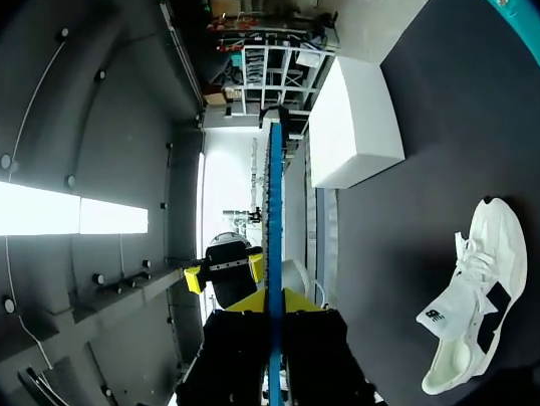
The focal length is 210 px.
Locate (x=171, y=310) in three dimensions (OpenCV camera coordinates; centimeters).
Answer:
(-243.4, 256.8, 425.1)

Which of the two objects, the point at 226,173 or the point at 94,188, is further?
the point at 226,173

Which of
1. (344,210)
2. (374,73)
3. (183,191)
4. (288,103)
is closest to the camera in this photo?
(374,73)

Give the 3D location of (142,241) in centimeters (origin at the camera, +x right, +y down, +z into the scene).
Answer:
(-246.3, 71.3, 346.6)

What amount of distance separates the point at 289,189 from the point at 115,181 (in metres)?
2.667

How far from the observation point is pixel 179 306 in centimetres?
430.5

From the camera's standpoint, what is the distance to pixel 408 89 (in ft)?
1.217

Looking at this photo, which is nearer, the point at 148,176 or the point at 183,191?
the point at 148,176

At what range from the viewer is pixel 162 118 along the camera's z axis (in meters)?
3.922

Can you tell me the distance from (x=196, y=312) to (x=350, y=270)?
15.743 feet

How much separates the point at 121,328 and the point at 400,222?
3838 mm

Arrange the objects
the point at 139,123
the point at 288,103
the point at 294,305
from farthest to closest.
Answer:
the point at 288,103 > the point at 139,123 > the point at 294,305

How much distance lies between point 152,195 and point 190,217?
105.8 cm

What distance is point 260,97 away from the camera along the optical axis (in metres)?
4.471

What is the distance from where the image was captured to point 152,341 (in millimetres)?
3100

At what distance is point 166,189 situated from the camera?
176.25 inches

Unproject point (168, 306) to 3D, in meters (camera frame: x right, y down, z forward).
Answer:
(-2.442, 2.407, 4.153)

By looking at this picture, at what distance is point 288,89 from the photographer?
3.728m

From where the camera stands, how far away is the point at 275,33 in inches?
95.04

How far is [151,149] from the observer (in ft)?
12.025

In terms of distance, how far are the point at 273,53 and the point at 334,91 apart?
12.161ft

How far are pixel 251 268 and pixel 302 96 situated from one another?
14.778 feet

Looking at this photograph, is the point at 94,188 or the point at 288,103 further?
the point at 288,103
